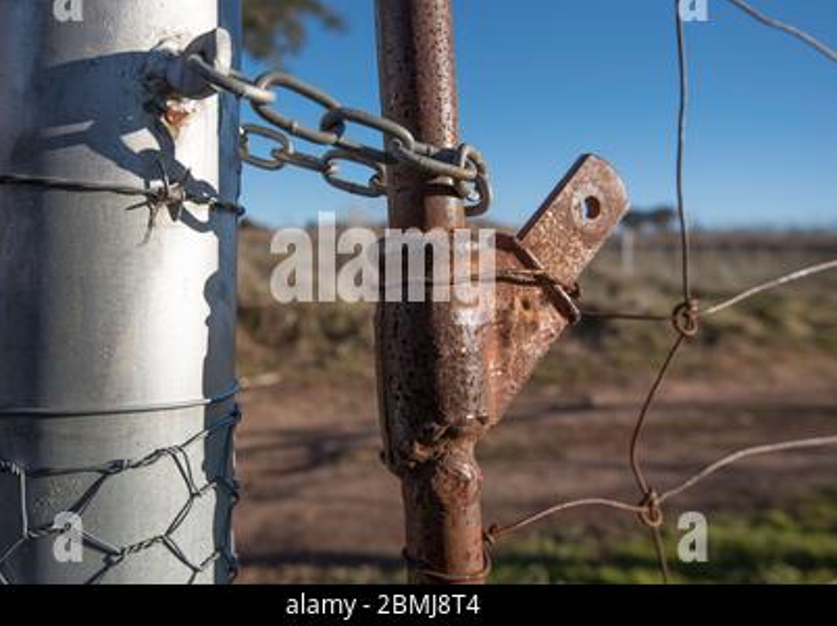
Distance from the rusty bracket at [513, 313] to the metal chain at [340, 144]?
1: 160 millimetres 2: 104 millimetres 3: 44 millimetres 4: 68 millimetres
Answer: 2
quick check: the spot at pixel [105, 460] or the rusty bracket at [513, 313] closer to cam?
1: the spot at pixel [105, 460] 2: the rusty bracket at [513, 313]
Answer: 1
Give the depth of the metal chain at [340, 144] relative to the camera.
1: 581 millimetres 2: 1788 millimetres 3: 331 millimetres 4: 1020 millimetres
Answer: 3
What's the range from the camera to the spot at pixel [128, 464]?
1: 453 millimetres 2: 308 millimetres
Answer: 2
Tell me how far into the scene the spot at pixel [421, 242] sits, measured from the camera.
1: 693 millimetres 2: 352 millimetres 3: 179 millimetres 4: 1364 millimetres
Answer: 2
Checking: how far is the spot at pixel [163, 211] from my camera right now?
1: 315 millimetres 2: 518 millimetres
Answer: 1
